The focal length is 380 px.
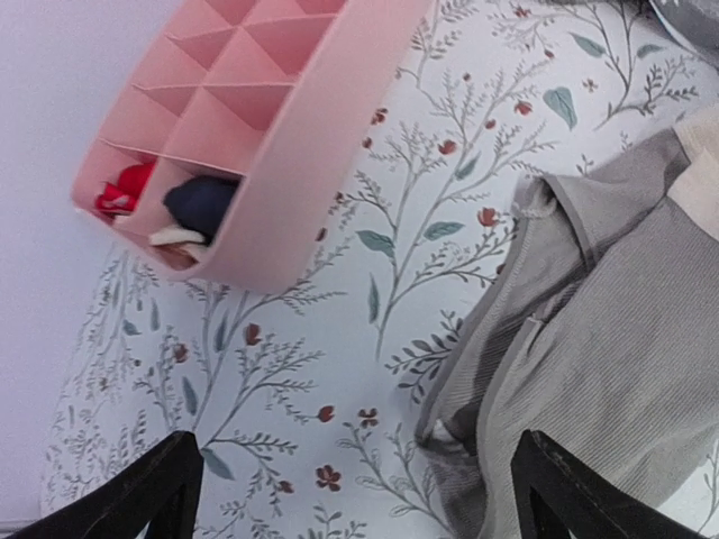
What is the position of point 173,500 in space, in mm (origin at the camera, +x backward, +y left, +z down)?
(-78, 47, 61)

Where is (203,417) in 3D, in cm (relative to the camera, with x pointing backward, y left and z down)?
(-24.6, 10.9, 11.0)

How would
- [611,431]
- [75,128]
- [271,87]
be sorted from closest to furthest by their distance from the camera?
[611,431] → [271,87] → [75,128]

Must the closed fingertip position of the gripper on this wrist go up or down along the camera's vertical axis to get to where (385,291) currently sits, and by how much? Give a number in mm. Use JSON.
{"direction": "up", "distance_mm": 36}

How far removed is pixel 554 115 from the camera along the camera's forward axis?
0.199 m

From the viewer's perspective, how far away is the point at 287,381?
0.743 feet

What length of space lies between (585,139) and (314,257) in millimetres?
182

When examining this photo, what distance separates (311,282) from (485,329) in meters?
0.109

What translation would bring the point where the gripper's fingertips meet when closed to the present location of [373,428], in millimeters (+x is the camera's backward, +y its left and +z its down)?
(-103, -9, 38)

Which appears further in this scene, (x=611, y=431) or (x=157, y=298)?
(x=157, y=298)

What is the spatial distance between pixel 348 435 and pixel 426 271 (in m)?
0.102

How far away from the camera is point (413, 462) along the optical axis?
18.2 centimetres

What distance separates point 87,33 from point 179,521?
15.01 inches

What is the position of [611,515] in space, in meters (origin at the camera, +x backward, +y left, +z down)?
(-0.050, -0.048, 0.047)

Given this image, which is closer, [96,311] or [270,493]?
[270,493]

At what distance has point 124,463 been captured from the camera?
0.893ft

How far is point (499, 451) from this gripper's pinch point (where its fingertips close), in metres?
0.099

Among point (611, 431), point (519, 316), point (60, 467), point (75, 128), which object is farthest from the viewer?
point (60, 467)

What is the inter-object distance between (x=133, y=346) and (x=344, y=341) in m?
0.212

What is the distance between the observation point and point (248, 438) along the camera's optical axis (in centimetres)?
22.6

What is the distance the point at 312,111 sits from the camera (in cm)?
18.9

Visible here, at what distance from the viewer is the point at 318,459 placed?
204 mm

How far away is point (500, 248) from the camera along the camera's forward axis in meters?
0.195

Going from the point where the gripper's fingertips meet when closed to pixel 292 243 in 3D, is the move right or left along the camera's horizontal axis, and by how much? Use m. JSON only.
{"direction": "left", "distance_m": 0.037}

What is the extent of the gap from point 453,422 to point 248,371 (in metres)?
0.136

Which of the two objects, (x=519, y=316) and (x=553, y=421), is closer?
(x=553, y=421)

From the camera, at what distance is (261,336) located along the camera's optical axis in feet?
0.798
